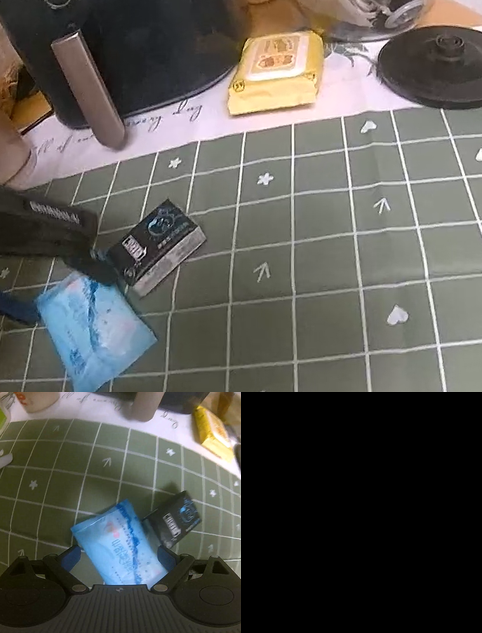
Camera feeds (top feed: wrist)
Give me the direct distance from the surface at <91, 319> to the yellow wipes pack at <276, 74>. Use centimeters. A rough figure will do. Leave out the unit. 29
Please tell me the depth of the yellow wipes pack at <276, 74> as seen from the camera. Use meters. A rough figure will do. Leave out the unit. 0.47
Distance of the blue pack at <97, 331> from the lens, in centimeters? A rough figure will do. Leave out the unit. 35
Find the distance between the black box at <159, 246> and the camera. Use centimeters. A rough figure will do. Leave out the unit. 38
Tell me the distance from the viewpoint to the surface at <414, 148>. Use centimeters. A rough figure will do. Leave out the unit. 40
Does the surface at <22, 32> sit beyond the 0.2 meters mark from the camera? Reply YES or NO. YES
